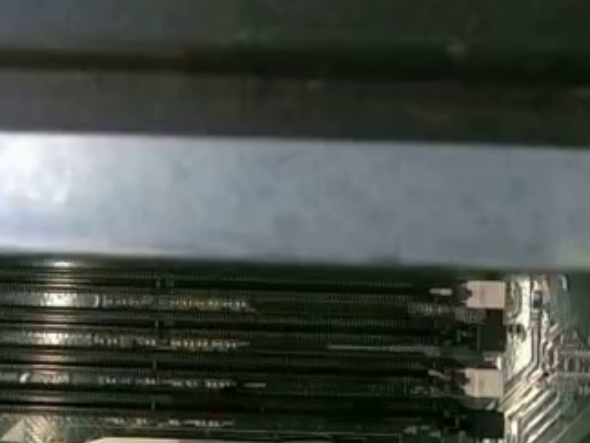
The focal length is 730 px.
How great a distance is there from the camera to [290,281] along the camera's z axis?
0.18 meters

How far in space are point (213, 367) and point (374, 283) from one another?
0.05 m

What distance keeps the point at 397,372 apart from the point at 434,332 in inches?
0.54

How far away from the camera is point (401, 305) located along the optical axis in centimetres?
18.4

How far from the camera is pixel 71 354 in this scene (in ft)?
0.59

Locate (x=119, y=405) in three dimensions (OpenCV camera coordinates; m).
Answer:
(-0.045, 0.047, 0.181)

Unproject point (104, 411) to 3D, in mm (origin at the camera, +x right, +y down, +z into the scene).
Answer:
(-48, 48, 181)

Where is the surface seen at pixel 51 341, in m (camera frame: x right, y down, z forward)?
(-0.062, 0.031, 0.181)

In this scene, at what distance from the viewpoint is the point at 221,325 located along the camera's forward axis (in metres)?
0.18

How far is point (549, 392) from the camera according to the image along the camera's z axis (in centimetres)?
18.9

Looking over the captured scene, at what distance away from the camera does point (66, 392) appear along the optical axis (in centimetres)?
18.1

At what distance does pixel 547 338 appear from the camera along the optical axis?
0.623 ft

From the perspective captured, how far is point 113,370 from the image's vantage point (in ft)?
0.60

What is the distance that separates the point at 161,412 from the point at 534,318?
0.325 ft

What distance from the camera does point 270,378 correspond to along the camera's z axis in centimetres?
18.4

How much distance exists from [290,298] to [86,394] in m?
0.06
